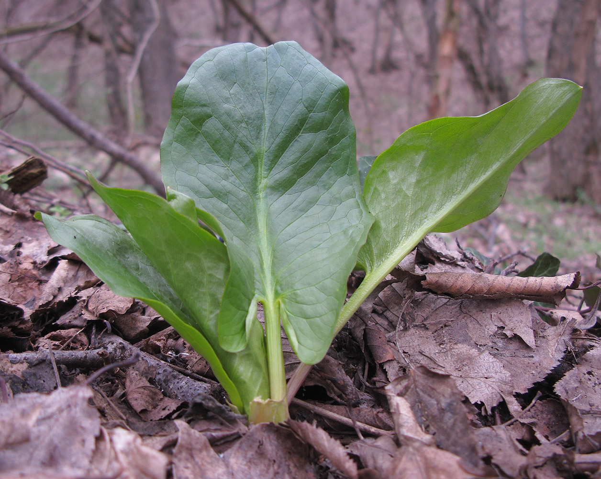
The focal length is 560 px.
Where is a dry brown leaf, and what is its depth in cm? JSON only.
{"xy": [481, 345], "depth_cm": 21.9}
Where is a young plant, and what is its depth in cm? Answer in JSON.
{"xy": [290, 208], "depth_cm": 20.8}
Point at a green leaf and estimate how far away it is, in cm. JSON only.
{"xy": [272, 187], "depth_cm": 21.1}
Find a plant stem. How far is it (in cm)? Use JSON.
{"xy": [356, 304], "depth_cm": 20.1}
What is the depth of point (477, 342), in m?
0.220
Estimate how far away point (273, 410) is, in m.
0.178
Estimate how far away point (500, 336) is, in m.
0.221
